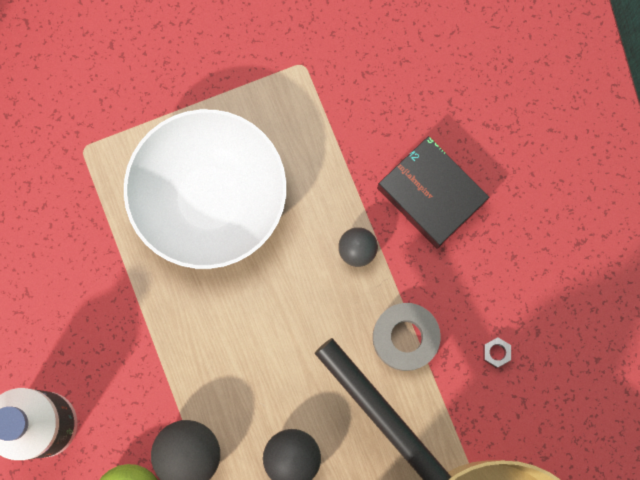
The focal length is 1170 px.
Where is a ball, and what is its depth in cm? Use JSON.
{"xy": [358, 247], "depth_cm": 115.6}
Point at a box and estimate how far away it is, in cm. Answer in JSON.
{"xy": [432, 192], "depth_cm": 117.7}
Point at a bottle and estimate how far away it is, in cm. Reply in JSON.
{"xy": [35, 424], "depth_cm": 105.1}
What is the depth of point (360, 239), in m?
1.158
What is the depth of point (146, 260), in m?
1.194
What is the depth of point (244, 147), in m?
1.191
